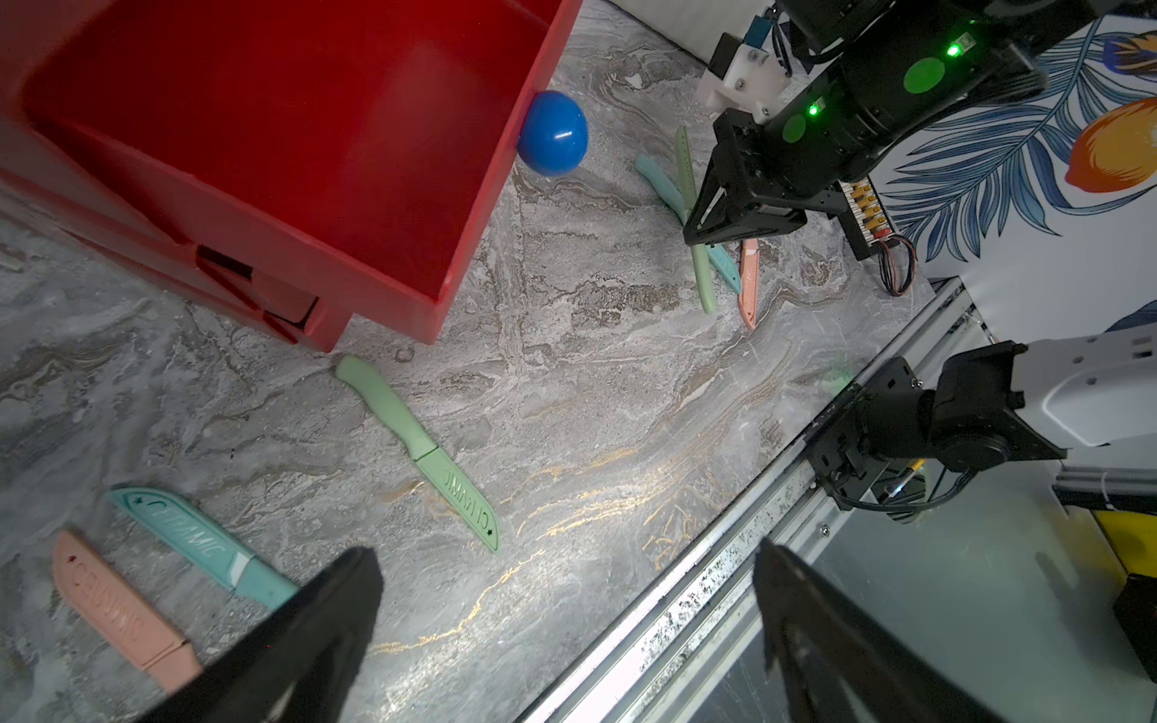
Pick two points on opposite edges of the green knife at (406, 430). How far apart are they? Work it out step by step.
Actual span ~ 16.3 cm
Edges: (343, 358), (498, 534)
Span in pixels = sqrt((498 - 343)**2 + (534 - 358)**2) = 235 px
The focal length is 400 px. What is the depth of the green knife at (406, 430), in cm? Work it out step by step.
Depth = focal length * actual span / span in pixels = 400 * 16.3 / 235 = 27.7 cm
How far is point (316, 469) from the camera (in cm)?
27.2
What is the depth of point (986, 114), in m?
0.503
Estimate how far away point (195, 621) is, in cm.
23.6
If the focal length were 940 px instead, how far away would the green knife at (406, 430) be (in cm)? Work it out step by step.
Depth = focal length * actual span / span in pixels = 940 * 16.3 / 235 = 65.2 cm
